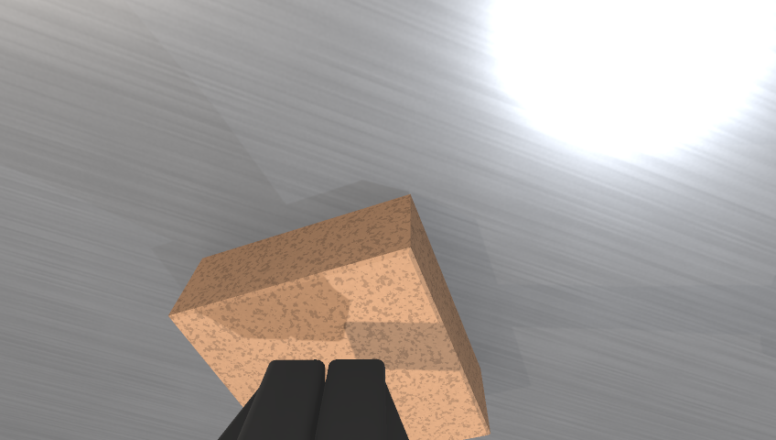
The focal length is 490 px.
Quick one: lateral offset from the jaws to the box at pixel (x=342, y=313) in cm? right: 0.2 cm
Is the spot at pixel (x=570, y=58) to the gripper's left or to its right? right
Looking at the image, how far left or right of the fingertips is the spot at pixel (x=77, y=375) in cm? left: 8.9 cm
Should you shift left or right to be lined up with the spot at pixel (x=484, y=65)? right
